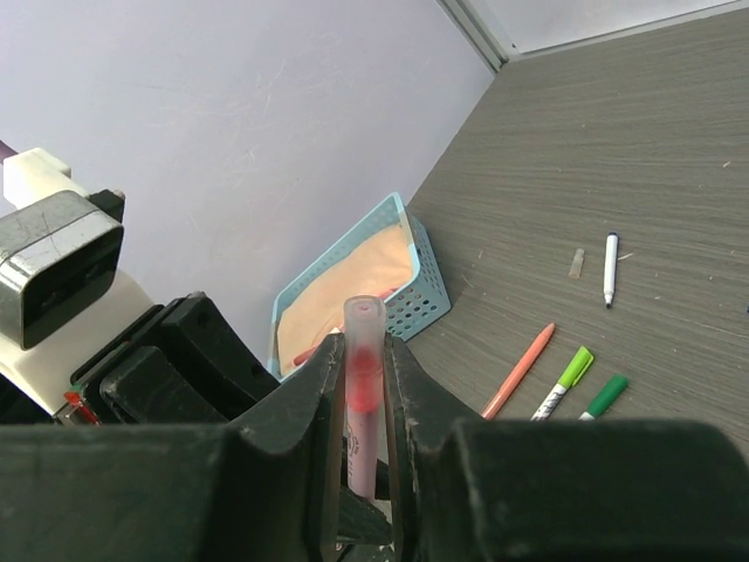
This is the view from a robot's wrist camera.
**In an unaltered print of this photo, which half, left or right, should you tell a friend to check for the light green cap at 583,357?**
right

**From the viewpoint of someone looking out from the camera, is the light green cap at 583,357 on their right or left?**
right

